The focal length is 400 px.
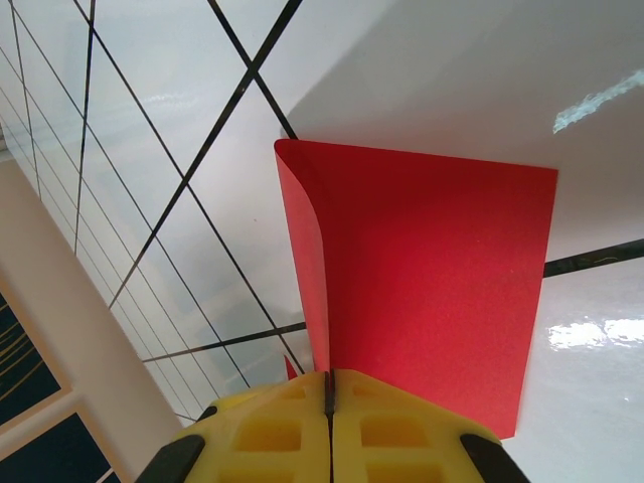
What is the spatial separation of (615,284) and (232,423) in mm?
89

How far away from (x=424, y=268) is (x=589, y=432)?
6.7cm

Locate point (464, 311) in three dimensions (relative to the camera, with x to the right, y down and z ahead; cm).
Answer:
(4.2, 1.9, 11.8)

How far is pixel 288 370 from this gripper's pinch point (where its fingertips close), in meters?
0.156

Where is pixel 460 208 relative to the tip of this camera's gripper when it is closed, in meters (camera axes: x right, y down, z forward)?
(0.035, -0.044, 0.012)

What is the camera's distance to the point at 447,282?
0.381 feet

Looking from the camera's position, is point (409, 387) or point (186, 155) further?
point (186, 155)

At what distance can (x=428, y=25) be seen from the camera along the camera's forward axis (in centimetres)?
9.4

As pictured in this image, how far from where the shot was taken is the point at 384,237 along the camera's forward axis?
119 mm

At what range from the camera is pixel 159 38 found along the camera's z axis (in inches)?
6.96

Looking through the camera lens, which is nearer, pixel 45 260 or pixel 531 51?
pixel 531 51

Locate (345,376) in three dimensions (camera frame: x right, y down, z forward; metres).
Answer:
(0.005, 0.028, 0.085)

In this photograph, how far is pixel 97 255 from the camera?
504mm

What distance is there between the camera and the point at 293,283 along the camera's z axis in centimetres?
19.2

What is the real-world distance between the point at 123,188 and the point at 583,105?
0.309 metres

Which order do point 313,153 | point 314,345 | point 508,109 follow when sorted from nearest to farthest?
1. point 508,109
2. point 313,153
3. point 314,345

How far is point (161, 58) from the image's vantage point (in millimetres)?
184

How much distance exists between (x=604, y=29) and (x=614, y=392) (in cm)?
8.7

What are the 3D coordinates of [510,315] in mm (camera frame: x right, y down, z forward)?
(53, 20, 112)

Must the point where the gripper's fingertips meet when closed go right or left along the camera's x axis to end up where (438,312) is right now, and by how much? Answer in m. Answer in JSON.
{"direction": "right", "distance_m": 0.034}

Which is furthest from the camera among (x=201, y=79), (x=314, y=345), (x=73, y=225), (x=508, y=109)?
(x=73, y=225)

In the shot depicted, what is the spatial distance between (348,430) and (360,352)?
2.91 inches

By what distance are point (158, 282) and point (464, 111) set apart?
0.324m

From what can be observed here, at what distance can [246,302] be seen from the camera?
24.2 centimetres

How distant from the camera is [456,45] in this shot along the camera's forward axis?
0.300ft

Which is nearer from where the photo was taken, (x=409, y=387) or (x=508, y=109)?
(x=508, y=109)

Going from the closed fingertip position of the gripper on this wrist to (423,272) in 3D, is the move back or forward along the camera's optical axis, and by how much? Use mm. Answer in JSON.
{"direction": "forward", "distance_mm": 25}
